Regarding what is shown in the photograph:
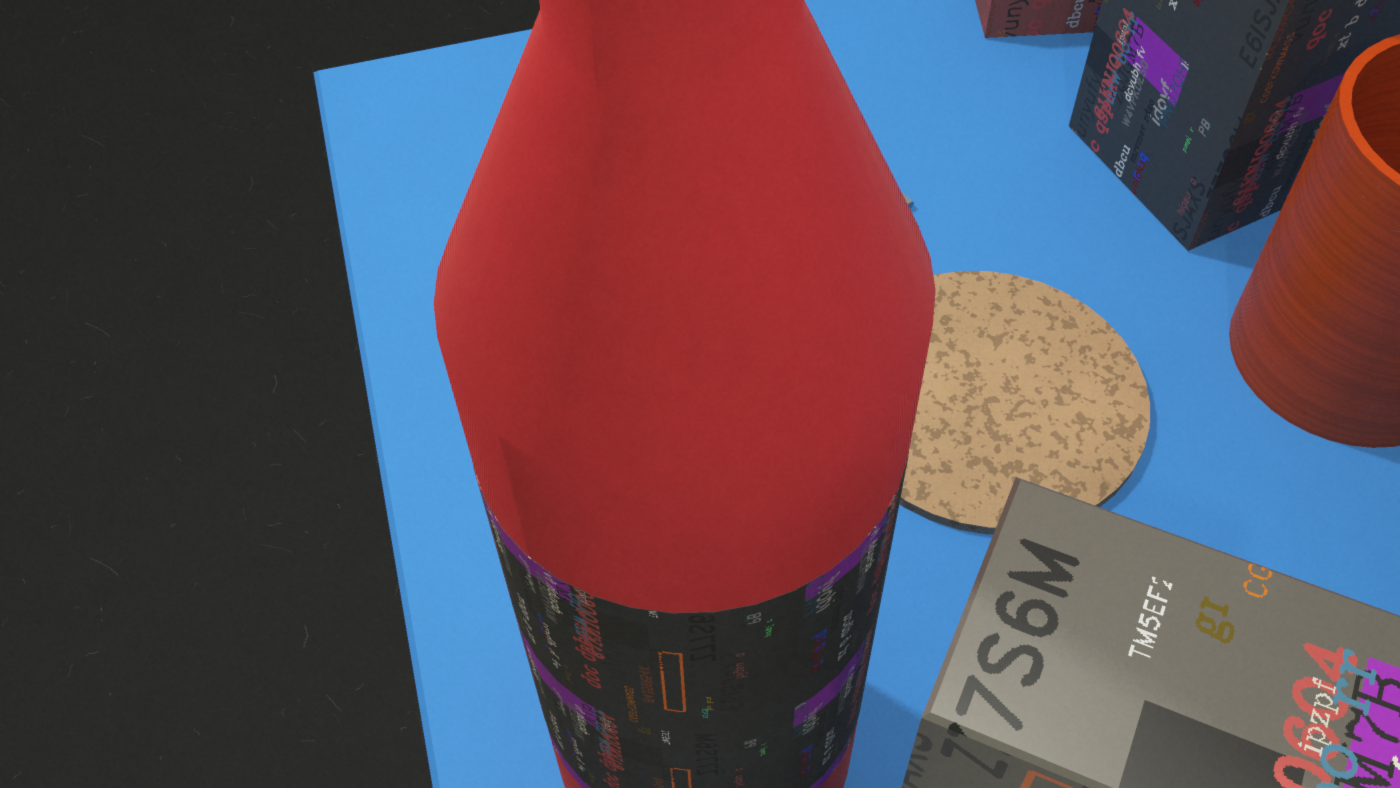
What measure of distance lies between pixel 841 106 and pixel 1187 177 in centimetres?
29.8

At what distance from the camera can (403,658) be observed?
1.232 m

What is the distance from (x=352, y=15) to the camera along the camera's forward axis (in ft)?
5.715

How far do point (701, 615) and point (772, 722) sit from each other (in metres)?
0.052

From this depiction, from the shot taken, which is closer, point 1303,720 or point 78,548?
point 1303,720

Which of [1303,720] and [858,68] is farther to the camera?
[858,68]

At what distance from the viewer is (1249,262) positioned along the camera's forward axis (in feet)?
1.487

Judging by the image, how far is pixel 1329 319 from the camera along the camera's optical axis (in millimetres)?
381

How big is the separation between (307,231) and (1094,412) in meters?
1.258

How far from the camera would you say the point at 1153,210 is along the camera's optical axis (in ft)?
1.523

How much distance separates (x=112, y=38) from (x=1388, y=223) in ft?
5.559

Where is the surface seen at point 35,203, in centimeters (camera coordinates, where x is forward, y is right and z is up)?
(156.4, -74.9, 21.5)

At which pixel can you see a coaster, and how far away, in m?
(1020, 401), 0.418 m

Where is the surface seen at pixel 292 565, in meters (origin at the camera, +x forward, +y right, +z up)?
(1.289, -0.379, -0.159)

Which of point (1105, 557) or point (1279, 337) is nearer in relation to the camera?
point (1105, 557)

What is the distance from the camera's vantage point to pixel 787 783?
0.294m

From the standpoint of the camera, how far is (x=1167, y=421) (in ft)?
1.371

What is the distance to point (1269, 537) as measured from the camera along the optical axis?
15.52 inches
